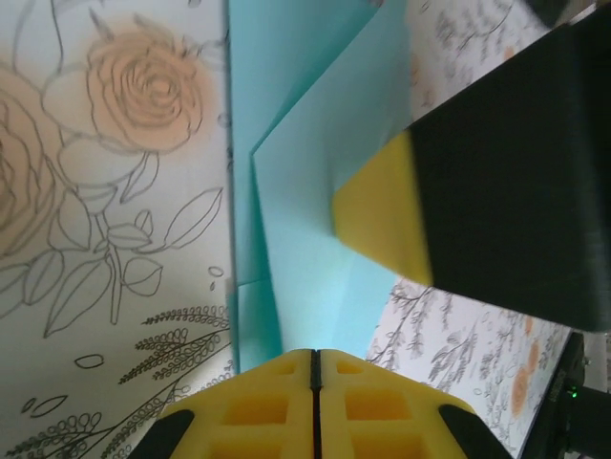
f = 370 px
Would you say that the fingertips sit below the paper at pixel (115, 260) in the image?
yes
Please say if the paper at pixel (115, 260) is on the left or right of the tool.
left
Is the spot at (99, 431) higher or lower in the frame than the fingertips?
lower
